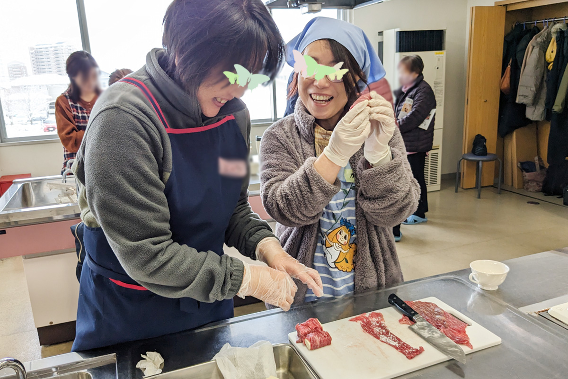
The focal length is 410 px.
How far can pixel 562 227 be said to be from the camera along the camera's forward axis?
3.54m

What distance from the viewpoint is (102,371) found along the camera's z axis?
0.84 metres

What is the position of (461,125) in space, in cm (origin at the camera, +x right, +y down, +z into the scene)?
(206, -74, 474)

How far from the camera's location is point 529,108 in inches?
171

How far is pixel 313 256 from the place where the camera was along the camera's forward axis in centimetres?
115

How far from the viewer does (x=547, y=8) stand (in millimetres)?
4453

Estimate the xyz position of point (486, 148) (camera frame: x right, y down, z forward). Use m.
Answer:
(2.25, -0.46, 4.56)

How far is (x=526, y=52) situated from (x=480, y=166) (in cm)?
124

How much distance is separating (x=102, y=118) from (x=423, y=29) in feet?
3.10

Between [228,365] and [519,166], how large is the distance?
190 inches

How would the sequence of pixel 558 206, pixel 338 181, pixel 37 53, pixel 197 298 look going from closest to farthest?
pixel 37 53
pixel 197 298
pixel 338 181
pixel 558 206

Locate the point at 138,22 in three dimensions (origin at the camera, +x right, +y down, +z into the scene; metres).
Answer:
(-0.20, -0.23, 0.56)

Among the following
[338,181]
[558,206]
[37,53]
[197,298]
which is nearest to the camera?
[37,53]

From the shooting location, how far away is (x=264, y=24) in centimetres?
68

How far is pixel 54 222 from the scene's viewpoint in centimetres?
182

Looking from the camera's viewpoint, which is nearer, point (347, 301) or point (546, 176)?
point (347, 301)

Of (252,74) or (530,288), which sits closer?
(252,74)

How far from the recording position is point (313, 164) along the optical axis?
1005mm

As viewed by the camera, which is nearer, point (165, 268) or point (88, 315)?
point (165, 268)

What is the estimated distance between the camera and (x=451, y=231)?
3.52 meters

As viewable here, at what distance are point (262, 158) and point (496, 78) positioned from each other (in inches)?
171

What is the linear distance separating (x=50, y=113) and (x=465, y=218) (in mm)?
3846

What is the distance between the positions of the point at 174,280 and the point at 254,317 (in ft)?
1.10
